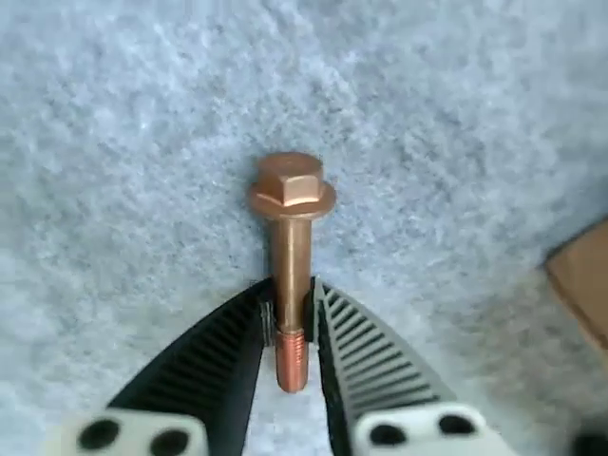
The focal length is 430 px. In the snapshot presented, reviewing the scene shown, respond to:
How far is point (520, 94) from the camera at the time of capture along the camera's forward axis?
3.31 inches

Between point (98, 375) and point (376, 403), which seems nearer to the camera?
point (376, 403)

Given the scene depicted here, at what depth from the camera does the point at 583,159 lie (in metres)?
0.090

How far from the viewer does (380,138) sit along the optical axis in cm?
9.1

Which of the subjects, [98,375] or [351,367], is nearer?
[351,367]

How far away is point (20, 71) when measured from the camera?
0.089 meters

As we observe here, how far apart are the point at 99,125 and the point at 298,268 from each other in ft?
0.179

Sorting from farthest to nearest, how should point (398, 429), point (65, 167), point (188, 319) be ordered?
point (188, 319) → point (65, 167) → point (398, 429)

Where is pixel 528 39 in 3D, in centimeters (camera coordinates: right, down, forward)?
(4.2, -3.4, 7.9)

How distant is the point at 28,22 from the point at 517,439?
169 mm

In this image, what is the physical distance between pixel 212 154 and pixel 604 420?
137 mm

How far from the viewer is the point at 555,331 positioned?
11.2cm

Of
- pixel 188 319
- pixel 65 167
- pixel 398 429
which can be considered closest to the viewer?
pixel 398 429

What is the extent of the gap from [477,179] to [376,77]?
0.032 metres

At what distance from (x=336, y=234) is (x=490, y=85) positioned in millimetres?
45

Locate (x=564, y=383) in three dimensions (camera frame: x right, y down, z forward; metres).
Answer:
(0.075, 0.045, 0.121)

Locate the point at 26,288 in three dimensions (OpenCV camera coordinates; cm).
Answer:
(-7.4, 1.8, 11.8)

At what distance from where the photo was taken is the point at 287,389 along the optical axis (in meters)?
0.124

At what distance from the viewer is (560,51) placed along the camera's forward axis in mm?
79

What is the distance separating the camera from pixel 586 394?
122mm

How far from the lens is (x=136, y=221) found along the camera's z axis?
105mm

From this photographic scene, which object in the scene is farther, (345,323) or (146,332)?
(146,332)
